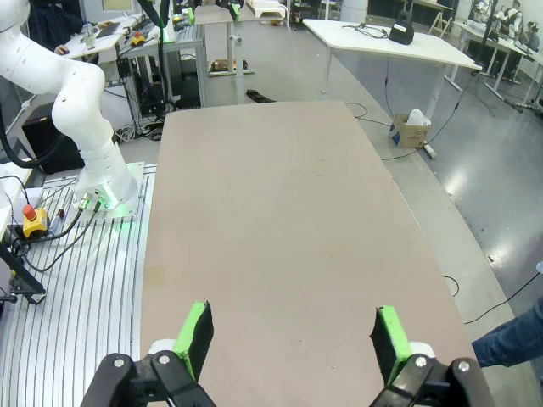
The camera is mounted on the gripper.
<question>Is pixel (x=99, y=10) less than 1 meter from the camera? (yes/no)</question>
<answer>No.</answer>
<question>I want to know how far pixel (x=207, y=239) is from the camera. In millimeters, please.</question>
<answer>606 millimeters.</answer>
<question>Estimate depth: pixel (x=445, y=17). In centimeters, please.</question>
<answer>516.9 centimeters.</answer>
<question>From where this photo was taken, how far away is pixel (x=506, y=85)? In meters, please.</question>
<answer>3.785 meters.</answer>
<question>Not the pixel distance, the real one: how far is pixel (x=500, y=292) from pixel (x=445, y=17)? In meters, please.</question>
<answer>6.876 meters.</answer>
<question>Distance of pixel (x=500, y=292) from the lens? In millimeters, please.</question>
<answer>1431 millimeters.</answer>
